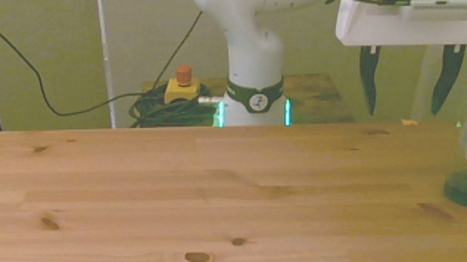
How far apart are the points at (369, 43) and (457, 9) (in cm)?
11.0
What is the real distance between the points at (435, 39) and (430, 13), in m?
0.033
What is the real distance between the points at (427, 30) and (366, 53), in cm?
7.8
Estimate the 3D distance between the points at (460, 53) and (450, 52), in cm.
1.3
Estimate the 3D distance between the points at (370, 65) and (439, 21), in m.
0.096
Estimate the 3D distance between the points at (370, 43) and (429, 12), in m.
0.077
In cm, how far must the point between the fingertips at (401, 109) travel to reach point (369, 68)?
8.3
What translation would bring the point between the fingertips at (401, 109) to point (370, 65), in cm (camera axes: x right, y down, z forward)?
-5.5, -5.5, -3.5
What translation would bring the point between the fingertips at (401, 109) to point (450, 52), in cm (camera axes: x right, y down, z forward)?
4.3, -6.9, -5.0
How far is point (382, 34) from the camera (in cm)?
73.1
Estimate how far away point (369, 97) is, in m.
0.777
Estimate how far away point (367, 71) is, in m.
0.761
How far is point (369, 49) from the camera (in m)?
0.748
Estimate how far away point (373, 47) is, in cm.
74.6
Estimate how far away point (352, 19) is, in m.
0.725
